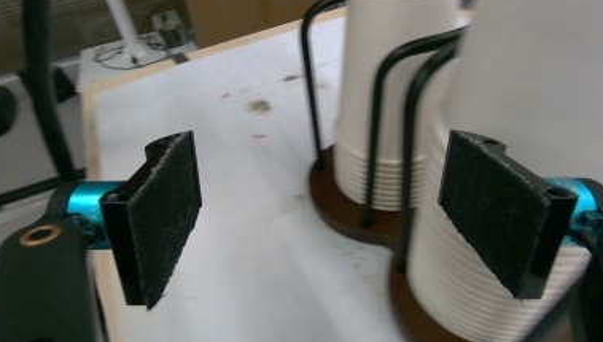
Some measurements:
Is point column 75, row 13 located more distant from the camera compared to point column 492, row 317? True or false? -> true
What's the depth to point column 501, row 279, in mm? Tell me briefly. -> 80 millimeters from the camera.
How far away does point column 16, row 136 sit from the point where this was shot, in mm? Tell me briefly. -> About 1499 millimeters from the camera.
